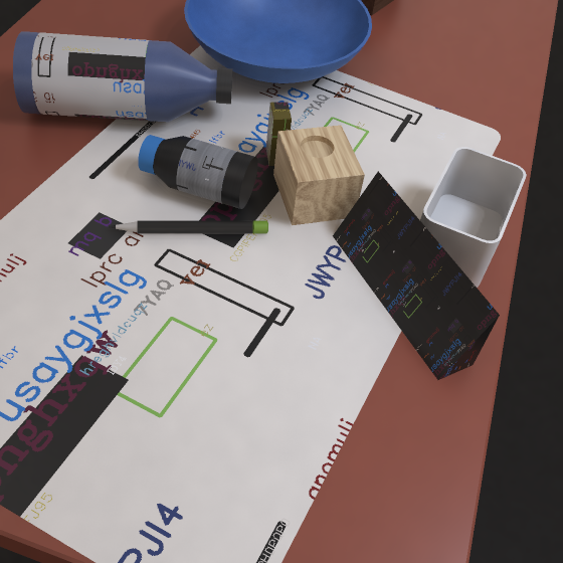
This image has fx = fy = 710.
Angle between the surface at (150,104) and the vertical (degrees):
1
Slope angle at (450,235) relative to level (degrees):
89
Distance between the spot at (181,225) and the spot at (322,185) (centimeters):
11.3
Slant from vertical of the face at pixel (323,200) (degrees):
0
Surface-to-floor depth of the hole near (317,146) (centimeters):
0.5
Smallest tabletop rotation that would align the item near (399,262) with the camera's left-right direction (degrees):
63
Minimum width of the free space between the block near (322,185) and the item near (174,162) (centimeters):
1.8
